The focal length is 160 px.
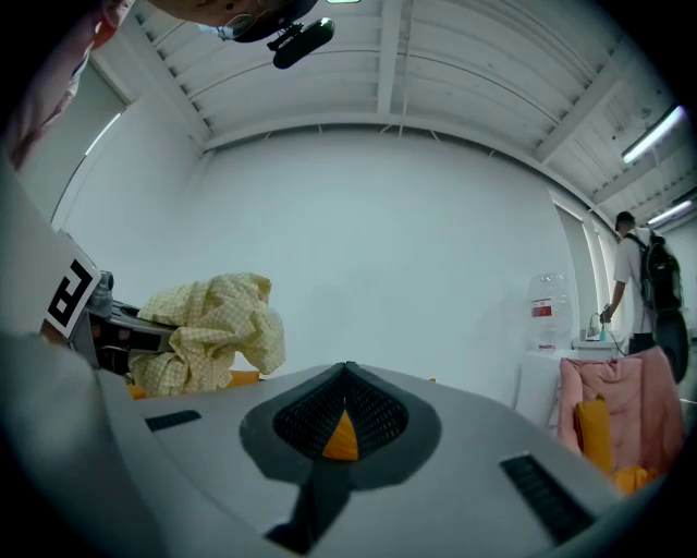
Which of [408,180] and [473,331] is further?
[408,180]

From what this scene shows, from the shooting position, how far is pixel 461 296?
83.8 centimetres

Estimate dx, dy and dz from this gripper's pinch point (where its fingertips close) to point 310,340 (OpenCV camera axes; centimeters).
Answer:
(-19.7, 27.1, 71.6)

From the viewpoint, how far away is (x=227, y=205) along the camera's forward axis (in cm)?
102.8

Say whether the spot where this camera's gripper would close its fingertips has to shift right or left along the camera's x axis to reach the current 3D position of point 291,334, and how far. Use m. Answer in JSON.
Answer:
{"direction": "left", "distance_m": 0.307}

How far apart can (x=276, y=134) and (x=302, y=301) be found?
1.586 meters

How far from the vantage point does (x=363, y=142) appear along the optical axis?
110.9 cm

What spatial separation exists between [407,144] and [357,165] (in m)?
0.518

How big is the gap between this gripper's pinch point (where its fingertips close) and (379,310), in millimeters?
764

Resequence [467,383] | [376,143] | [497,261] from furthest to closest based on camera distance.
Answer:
[376,143] > [497,261] > [467,383]

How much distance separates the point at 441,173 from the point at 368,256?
0.905 meters

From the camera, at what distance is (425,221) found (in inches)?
37.21

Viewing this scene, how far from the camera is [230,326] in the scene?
162 millimetres

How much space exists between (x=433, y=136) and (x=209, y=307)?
74.59 inches

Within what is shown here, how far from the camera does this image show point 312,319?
0.847 meters

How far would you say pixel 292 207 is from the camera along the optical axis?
0.994 meters

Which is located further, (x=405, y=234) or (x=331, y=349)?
(x=405, y=234)

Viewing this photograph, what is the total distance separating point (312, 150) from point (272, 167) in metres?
0.338

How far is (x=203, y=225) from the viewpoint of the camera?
1.005 meters

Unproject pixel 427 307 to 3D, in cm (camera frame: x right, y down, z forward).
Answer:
(42.1, 15.7, 83.5)

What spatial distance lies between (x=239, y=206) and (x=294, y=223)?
508 millimetres

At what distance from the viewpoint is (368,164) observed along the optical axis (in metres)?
1.055

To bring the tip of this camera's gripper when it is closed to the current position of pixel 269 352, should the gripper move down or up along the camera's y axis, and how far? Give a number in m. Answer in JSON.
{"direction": "down", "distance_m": 0.042}

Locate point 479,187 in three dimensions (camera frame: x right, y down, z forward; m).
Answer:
(1.029, -0.720, 1.001)

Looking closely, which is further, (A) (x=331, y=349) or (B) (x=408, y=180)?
(B) (x=408, y=180)

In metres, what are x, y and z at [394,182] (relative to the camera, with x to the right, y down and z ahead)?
(0.309, -0.662, 1.014)

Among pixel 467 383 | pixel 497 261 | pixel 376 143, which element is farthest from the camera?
pixel 376 143
